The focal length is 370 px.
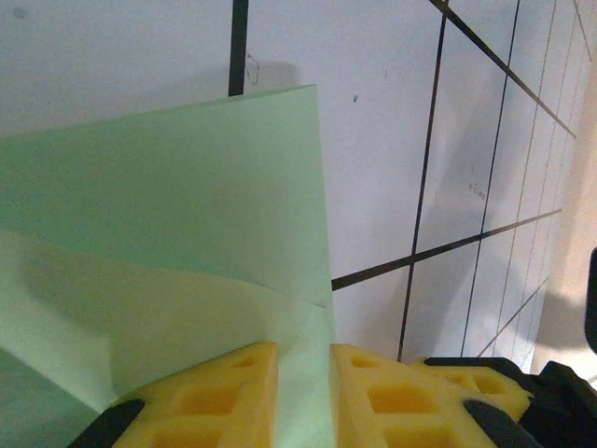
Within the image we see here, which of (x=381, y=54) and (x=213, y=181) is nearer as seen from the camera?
(x=213, y=181)

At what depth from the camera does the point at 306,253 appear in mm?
100

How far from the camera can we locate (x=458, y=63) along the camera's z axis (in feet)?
0.527

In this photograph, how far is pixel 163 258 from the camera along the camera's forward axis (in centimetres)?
6.8

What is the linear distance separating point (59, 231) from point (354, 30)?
90 millimetres

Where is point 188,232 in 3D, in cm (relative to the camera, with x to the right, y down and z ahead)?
(-2.1, 0.1, 7.2)

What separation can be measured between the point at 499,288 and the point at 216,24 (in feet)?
1.008

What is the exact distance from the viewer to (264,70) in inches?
3.21

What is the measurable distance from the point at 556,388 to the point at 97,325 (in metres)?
0.173

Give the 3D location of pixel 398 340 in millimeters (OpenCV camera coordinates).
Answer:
(45, 50, 163)

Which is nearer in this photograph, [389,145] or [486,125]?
[389,145]

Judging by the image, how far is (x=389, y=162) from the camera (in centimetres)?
13.0

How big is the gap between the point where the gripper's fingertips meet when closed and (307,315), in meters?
0.014

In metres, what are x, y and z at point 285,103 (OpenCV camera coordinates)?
(-0.003, -0.029, 0.087)

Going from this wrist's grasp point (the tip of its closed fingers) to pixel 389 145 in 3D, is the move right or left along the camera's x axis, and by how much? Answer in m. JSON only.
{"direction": "right", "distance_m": 0.031}

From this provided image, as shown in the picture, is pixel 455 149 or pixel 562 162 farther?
pixel 562 162

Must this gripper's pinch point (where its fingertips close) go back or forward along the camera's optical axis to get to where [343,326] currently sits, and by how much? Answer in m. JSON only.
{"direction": "forward", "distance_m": 0.032}

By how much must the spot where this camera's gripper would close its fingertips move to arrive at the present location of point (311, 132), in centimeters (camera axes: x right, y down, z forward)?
(0.2, -5.9, 0.2)

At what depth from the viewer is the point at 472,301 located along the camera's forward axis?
0.804 feet

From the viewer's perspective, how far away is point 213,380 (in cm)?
7.1

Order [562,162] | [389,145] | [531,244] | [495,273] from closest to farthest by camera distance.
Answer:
[389,145]
[495,273]
[531,244]
[562,162]

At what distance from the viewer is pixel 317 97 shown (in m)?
0.096

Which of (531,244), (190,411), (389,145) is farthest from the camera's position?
(531,244)

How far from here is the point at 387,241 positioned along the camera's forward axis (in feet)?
0.455

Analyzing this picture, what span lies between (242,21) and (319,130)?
33 millimetres

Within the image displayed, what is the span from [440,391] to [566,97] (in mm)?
455

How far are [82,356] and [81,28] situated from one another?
0.052 metres
